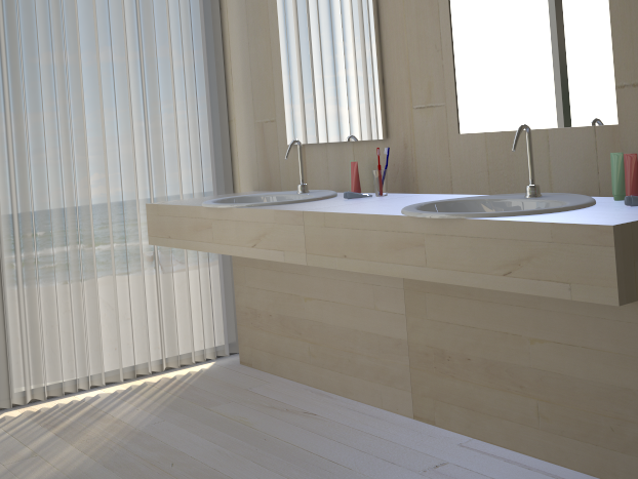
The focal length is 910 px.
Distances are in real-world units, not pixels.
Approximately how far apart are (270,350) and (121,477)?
1.15m

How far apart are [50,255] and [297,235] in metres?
1.29

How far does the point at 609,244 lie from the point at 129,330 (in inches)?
98.8

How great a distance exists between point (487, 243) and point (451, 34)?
103 cm

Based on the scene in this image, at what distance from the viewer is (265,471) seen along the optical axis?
114 inches

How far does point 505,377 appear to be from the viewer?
2859mm

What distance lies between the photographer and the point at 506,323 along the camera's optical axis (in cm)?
282

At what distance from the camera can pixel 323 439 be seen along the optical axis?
314 cm

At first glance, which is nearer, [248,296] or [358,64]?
[358,64]

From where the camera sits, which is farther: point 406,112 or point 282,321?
point 282,321

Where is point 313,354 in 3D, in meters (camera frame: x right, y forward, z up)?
(-0.02, 3.73, -0.46)

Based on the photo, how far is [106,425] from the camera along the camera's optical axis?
351 cm

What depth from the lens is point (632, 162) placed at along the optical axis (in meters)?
2.34

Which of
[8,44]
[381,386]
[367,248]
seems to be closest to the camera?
[367,248]

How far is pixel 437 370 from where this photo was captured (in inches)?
123

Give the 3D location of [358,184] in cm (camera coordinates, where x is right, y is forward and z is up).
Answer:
(14, 333, 20)

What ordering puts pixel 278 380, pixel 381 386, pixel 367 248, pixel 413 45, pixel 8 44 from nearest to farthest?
pixel 367 248 → pixel 413 45 → pixel 381 386 → pixel 8 44 → pixel 278 380

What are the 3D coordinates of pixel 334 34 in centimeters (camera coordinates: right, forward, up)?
(6, 352, 81)

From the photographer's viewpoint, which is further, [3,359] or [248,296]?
[248,296]

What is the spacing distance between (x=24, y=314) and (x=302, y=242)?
143 centimetres

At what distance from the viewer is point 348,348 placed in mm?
3528

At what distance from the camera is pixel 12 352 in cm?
376

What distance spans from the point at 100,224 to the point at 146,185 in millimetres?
258
